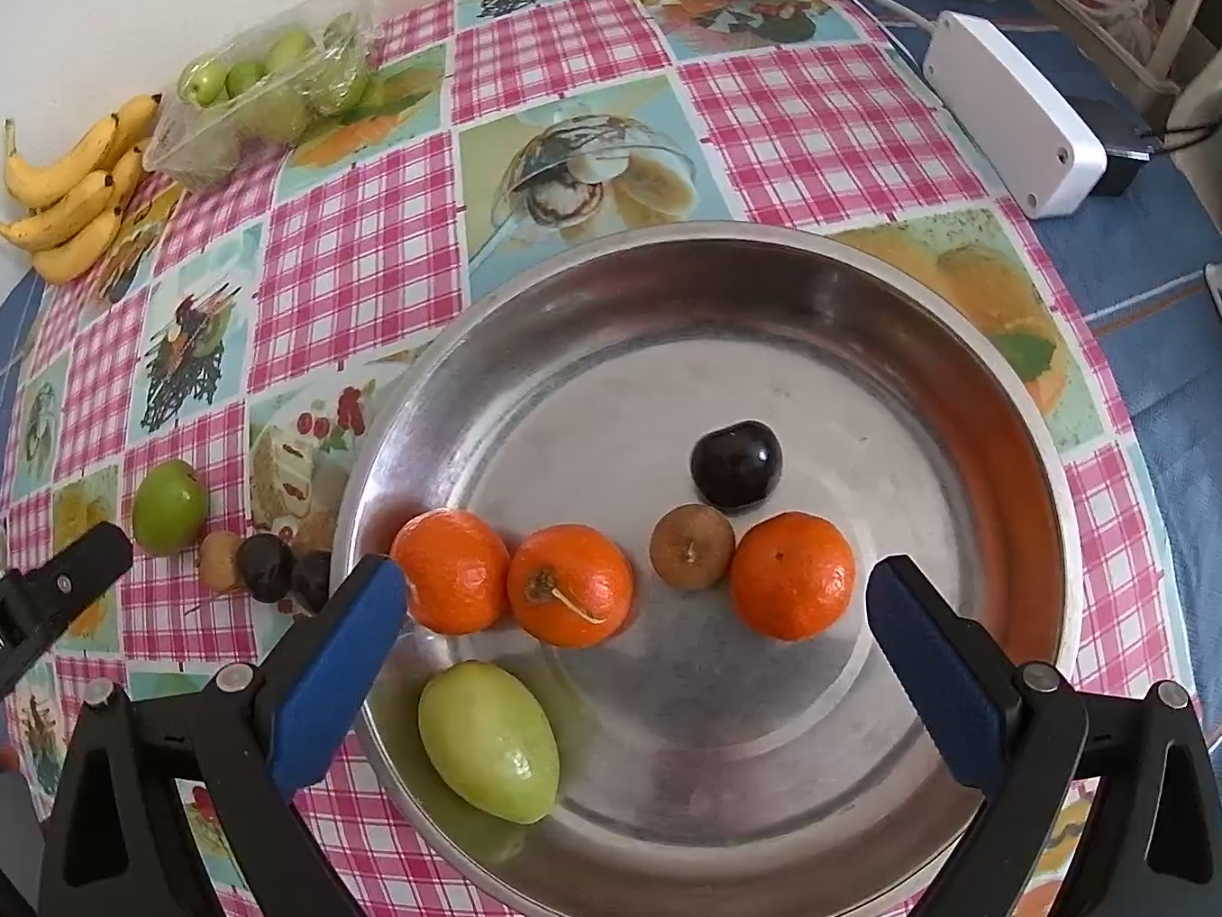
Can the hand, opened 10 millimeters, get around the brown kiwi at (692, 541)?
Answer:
nope
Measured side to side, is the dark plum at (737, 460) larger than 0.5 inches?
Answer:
yep
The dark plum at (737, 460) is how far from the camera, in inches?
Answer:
Maybe 6.3 inches.
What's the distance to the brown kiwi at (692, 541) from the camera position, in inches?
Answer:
It's about 6.1 inches away.
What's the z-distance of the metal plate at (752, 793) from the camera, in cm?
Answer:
Close to 14.3 centimeters.
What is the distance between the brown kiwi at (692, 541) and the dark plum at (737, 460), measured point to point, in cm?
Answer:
It comes to 2.7 centimeters.
